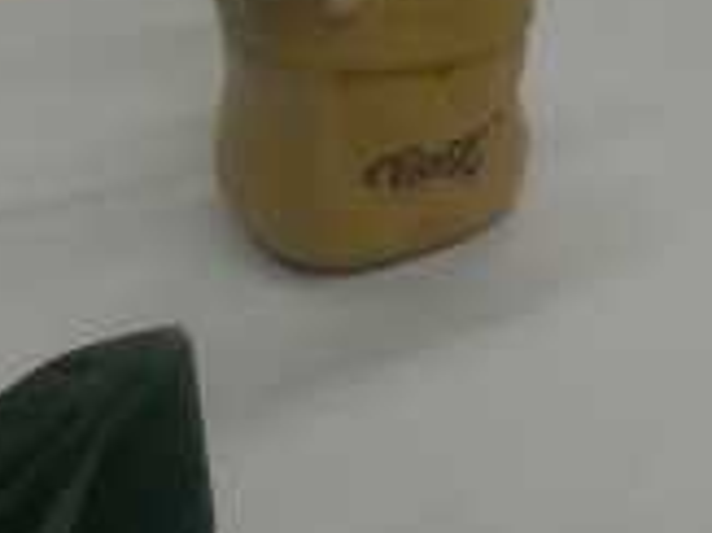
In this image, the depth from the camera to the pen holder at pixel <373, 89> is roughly 22.4 cm.
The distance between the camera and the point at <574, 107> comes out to 32.1 cm.
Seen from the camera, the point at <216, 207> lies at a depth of 28.4 cm.
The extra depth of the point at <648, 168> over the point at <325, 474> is 8.3 cm.
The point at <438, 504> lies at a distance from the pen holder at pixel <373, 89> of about 9.5 cm.
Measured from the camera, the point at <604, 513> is 19.6 cm away.
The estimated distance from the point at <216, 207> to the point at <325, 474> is 10.1 cm.
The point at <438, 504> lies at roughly 20.1 cm from the camera.
